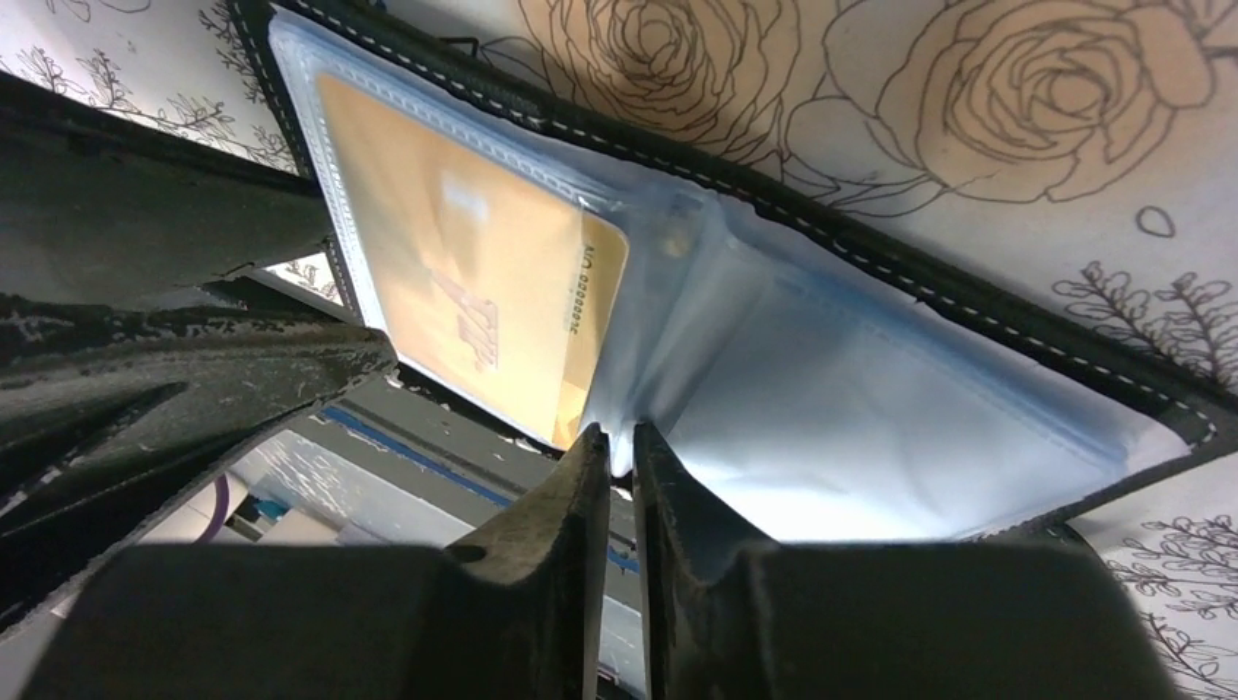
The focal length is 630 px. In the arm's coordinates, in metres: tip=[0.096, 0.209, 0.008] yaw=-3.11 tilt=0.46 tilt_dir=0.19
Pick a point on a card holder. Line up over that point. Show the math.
Card holder: at (1063, 378)
Going straight down, the gripper lands at: (621, 435)
Gap right in the image ~ 0.065 m
Gap up in the image ~ 0.062 m
Image right, in the arm's axes = (cos(yaw), sin(yaw)) = (cos(-3.11), sin(-3.11)) = (-1.000, -0.032)
Image up, in the arm's axes = (-sin(yaw), cos(yaw)) = (0.032, -1.000)
Move = gap right * image right + gap up * image up = 0.065 * (-1.000, -0.032) + 0.062 * (0.032, -1.000) = (-0.063, -0.064) m
New position = tip + move = (0.096, 0.209) + (-0.063, -0.064) = (0.033, 0.145) m
Distance to move = sqrt((-0.063)**2 + (-0.064)**2) = 0.090 m
Already lined up (within 0.02 m)? 0.090 >= 0.02, so no
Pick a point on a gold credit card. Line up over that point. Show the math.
Gold credit card: at (497, 263)
Going straight down, the gripper lands at: (621, 435)
Gap right in the image ~ -0.021 m
Gap up in the image ~ 0.052 m
Image right, in the arm's axes = (cos(yaw), sin(yaw)) = (cos(-3.11), sin(-3.11)) = (-1.000, -0.032)
Image up, in the arm's axes = (-sin(yaw), cos(yaw)) = (0.032, -1.000)
Move = gap right * image right + gap up * image up = -0.021 * (-1.000, -0.032) + 0.052 * (0.032, -1.000) = (0.023, -0.051) m
New position = tip + move = (0.096, 0.209) + (0.023, -0.051) = (0.119, 0.158) m
Distance to move = sqrt(0.023**2 + (-0.051)**2) = 0.056 m
Already lined up (within 0.02 m)? 0.056 >= 0.02, so no
